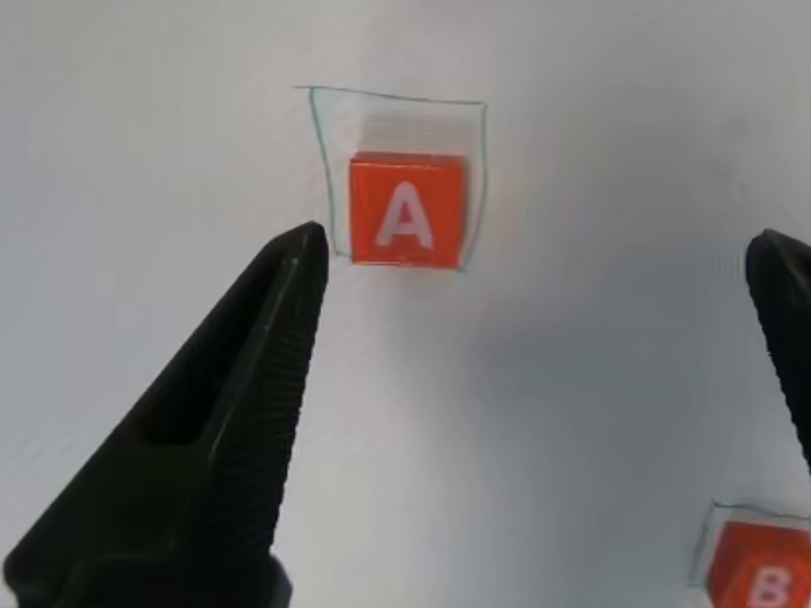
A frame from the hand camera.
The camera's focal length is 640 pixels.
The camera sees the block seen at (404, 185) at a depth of 16.8 centimetres.
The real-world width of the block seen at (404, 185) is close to 3.0 centimetres.
